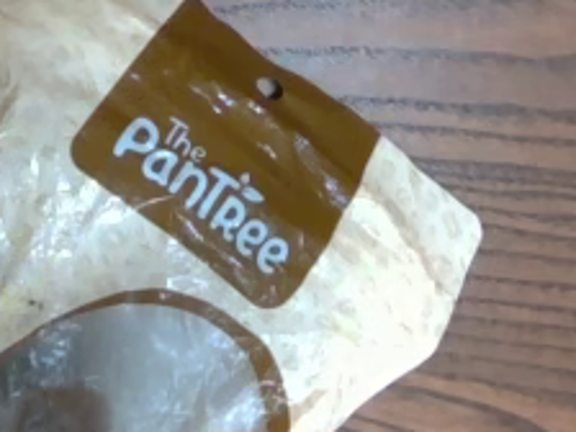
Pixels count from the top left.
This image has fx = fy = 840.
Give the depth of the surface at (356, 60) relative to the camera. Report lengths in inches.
9.6 inches
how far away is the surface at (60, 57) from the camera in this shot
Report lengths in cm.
20.0 centimetres
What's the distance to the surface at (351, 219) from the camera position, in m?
0.229 metres
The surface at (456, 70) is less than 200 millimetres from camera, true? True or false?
false
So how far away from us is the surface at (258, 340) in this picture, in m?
0.221 metres
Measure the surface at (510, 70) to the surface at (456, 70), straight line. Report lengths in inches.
0.7 inches
